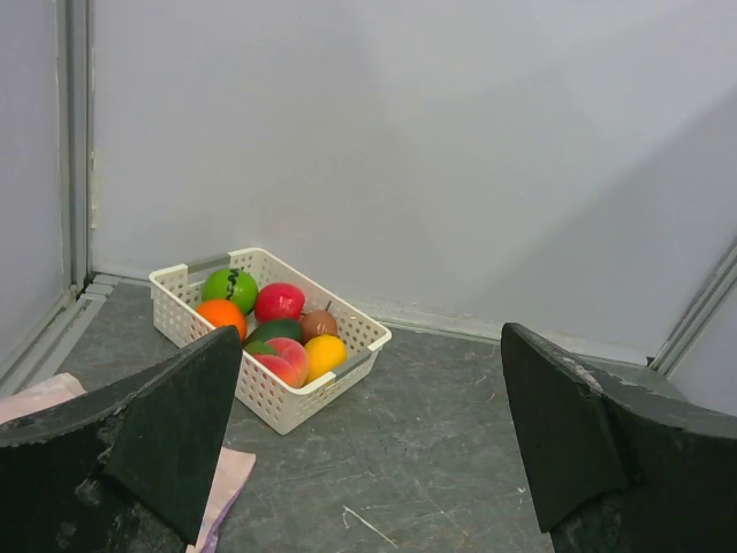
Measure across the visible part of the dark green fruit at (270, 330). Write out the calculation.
Actual size ≈ 6.7 cm
Endpoints: (253, 332), (301, 329)
Apparent size = √((301 - 253)² + (332 - 329)²) = 48 px
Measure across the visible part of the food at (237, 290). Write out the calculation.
Actual size ≈ 7.7 cm
Endpoints: (206, 280), (256, 296)
Apparent size = √((256 - 206)² + (296 - 280)²) = 52 px
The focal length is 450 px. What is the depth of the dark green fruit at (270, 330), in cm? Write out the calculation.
Depth = focal length × actual size / apparent size = 450 × 6.7 / 48 = 62.8 cm
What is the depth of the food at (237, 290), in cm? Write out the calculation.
Depth = focal length × actual size / apparent size = 450 × 7.7 / 52 = 66.6 cm
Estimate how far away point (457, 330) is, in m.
0.889
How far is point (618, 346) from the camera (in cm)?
99.9
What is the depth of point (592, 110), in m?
0.734
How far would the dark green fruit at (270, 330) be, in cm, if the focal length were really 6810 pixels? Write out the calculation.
Depth = focal length × actual size / apparent size = 6810 × 6.7 / 48 = 950.6 cm
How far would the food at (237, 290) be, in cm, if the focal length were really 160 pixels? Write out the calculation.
Depth = focal length × actual size / apparent size = 160 × 7.7 / 52 = 23.7 cm
